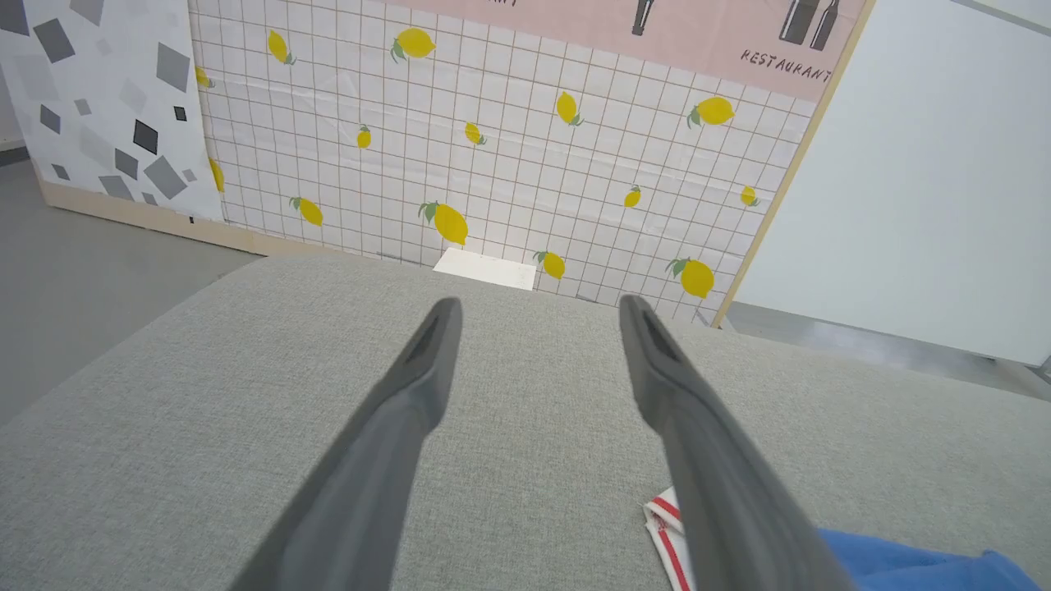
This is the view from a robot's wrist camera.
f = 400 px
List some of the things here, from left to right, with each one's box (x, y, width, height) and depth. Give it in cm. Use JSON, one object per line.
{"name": "lemon print backdrop", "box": [190, 0, 661, 323], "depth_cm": 84.3}
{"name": "white board", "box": [434, 248, 103, 43], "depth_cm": 93.8}
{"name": "white red-striped cloth", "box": [644, 488, 51, 103], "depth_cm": 21.9}

